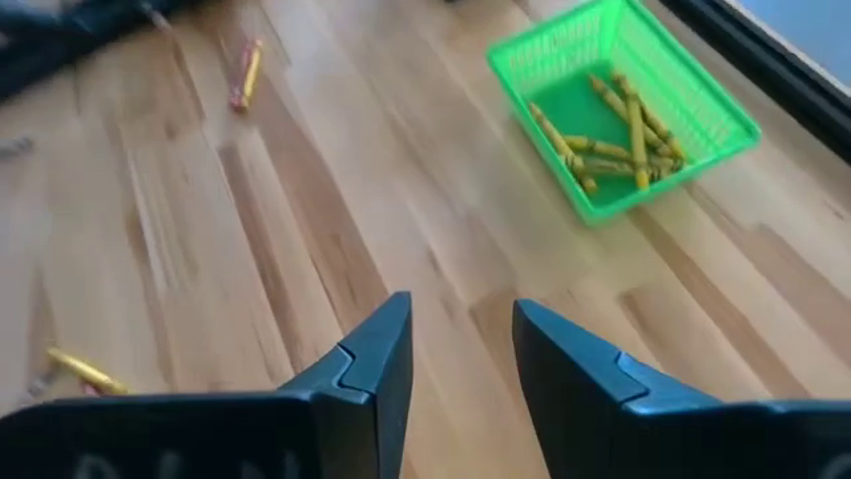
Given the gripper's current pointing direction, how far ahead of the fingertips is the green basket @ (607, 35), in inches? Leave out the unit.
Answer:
10.6
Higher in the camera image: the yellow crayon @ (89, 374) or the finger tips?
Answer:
The finger tips.
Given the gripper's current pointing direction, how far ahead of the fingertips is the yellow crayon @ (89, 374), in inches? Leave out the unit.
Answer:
7.2
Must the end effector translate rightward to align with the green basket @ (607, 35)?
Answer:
Yep.
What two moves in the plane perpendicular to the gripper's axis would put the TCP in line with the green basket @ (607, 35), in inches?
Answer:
right by 4.8, then up by 3.4
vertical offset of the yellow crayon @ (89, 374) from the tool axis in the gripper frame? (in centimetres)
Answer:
down by 16.2
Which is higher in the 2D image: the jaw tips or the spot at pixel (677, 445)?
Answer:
The jaw tips.
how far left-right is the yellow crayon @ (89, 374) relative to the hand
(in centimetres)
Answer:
left by 28.3
